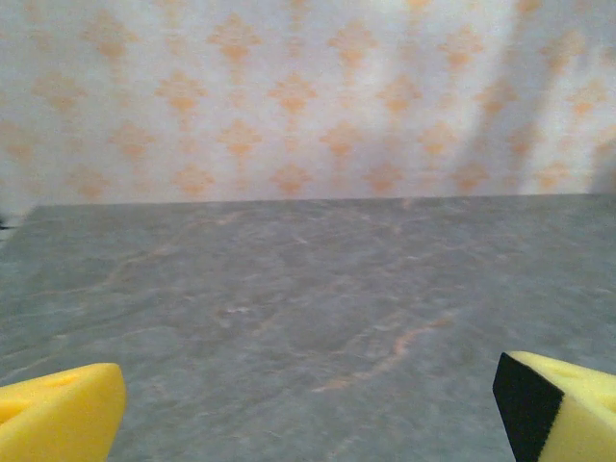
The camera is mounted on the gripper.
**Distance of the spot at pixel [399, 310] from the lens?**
411 millimetres

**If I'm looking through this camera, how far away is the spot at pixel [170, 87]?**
467 millimetres

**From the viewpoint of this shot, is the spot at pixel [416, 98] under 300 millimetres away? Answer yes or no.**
no

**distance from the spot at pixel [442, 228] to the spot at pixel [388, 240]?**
89 millimetres

